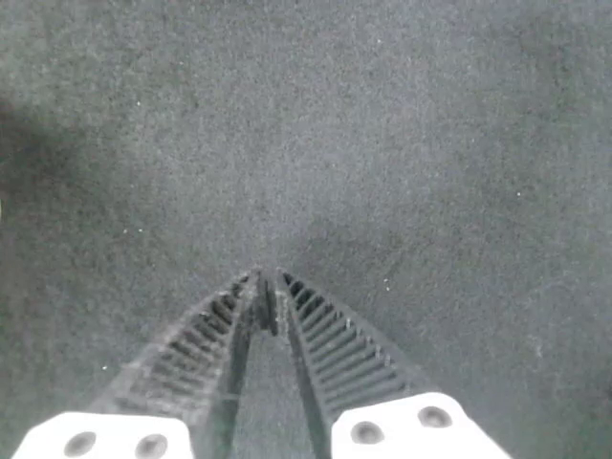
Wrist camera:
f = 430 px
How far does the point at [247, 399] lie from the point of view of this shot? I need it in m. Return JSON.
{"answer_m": 0.138}
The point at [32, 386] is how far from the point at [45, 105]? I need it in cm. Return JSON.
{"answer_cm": 8.8}
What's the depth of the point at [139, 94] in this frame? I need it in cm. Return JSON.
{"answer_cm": 13.9}
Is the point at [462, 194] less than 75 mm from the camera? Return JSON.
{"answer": false}
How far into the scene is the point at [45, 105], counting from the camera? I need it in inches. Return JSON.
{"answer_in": 5.4}
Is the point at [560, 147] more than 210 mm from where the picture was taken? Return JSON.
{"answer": false}
